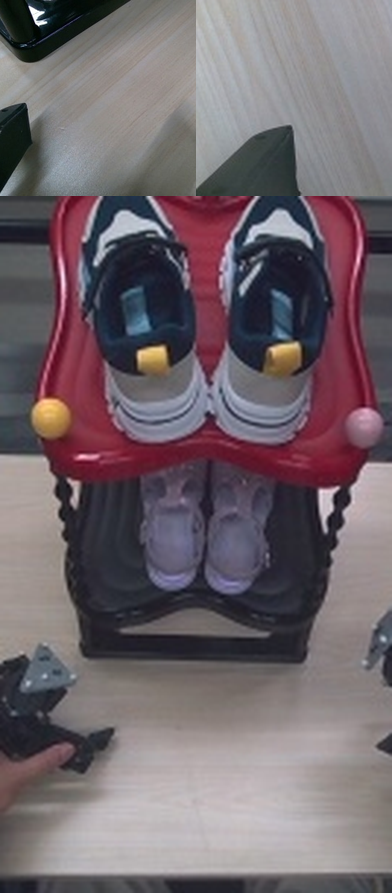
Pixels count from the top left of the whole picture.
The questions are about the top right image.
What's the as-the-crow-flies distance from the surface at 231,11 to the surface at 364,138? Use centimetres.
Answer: 8.6 centimetres or so.
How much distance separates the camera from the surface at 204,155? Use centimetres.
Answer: The depth is 18.6 centimetres.
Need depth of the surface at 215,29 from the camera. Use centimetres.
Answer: Depth: 18.1 centimetres.
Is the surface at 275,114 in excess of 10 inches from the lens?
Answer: No
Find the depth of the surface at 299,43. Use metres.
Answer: 0.169 metres from the camera.
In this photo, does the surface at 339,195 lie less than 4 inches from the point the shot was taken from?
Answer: No
